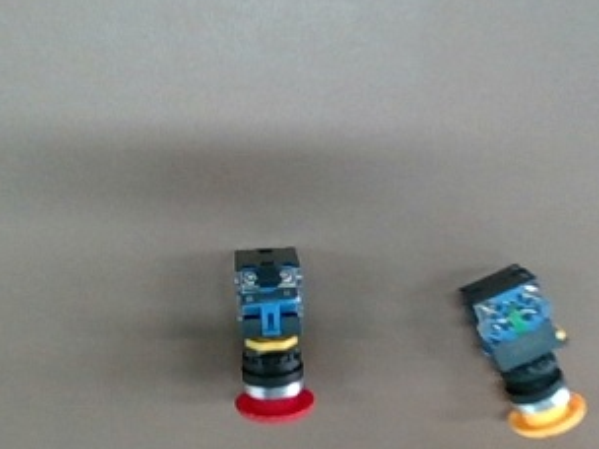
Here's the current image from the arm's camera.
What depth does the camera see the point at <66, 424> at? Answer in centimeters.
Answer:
38.3 cm
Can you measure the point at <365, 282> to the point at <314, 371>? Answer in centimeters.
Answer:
5.3 cm
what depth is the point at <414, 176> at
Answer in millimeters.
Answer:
367 mm
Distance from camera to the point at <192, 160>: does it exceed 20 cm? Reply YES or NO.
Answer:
YES
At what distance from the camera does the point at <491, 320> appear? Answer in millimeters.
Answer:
359 mm
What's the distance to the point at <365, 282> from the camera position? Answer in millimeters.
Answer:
377 mm
